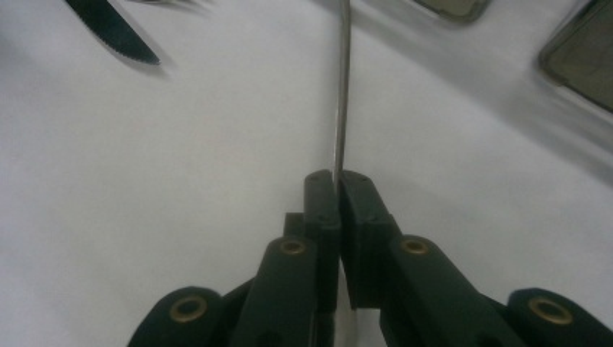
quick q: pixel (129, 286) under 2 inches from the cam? nope
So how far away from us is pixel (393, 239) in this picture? approximately 2.8 inches
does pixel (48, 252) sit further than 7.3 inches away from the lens nope
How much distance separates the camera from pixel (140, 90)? approximately 5.6 inches
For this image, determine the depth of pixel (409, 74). approximately 5.2 inches
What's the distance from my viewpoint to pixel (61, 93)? approximately 5.7 inches
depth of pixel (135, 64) approximately 5.7 inches
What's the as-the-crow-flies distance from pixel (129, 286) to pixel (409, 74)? approximately 5.6 inches
